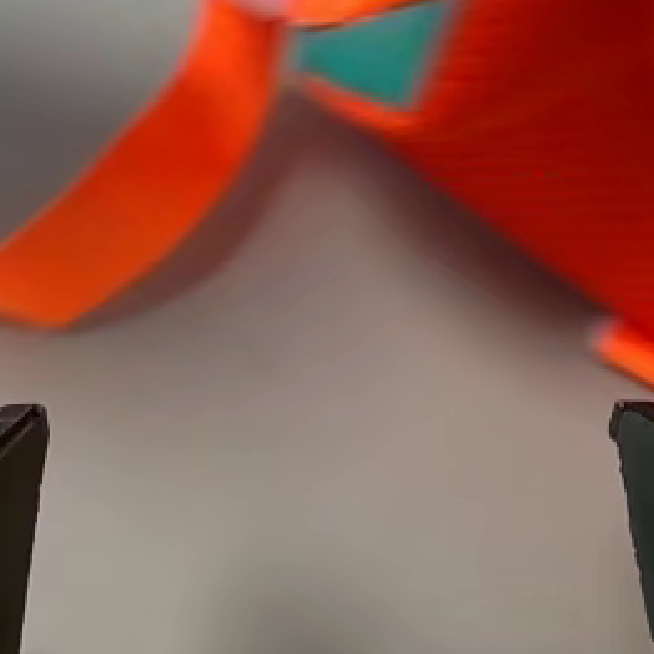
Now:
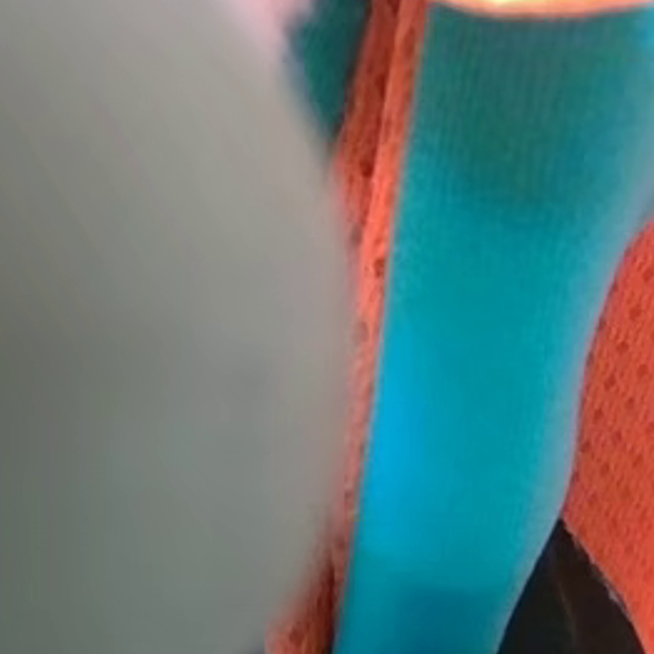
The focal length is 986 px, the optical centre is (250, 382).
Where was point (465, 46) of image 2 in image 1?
out of view
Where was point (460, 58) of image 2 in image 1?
out of view
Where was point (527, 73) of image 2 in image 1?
out of view
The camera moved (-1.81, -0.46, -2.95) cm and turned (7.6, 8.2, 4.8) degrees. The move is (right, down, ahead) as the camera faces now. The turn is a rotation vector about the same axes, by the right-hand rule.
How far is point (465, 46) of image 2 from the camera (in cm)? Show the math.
In image 1: out of view, so can't triangulate
Estimated depth ≈ 6.1 cm
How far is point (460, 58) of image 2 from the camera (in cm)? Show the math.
In image 1: out of view, so can't triangulate
Estimated depth ≈ 6.1 cm
